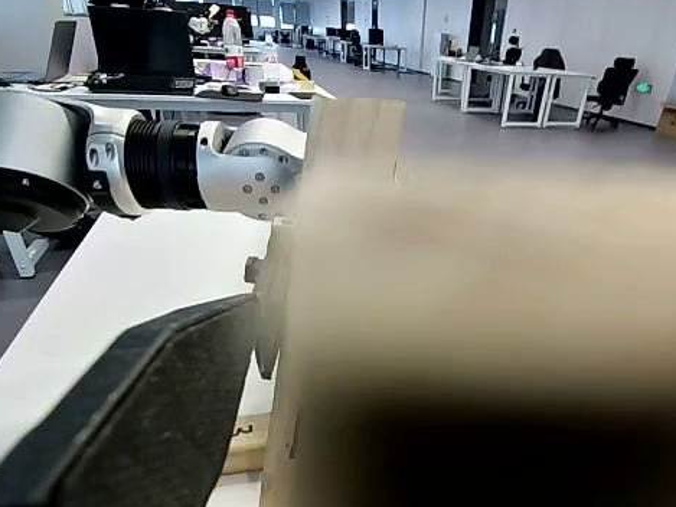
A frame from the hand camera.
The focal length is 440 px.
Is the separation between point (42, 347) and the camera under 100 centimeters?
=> yes
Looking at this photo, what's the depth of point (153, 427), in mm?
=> 65
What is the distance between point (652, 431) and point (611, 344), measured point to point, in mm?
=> 20
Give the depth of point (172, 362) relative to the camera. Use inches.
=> 2.7
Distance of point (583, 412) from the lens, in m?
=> 0.058
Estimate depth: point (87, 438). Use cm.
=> 5.6
